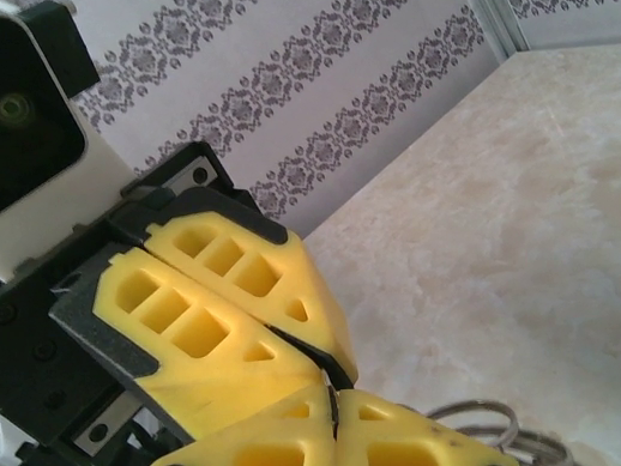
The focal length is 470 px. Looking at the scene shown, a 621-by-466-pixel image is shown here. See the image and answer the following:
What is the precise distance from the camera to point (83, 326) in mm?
114

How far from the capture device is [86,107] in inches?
25.76

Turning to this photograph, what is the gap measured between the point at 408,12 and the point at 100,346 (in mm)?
756

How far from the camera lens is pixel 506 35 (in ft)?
2.518

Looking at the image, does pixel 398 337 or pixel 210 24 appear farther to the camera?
pixel 210 24

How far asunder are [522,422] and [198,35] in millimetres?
616

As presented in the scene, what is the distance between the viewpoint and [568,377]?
30.6 centimetres

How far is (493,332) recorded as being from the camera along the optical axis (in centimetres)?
37.5

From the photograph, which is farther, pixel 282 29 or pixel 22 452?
pixel 282 29

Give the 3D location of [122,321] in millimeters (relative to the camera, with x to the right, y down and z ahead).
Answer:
(-44, 21, 113)

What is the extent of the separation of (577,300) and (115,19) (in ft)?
2.083

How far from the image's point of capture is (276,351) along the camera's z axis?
0.334ft

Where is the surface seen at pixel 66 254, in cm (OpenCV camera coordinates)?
(-6.8, 0.6, 13.4)

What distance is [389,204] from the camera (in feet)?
2.127

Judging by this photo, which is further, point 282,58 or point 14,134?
point 282,58

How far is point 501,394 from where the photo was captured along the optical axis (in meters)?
0.329

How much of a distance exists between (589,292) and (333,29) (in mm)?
540

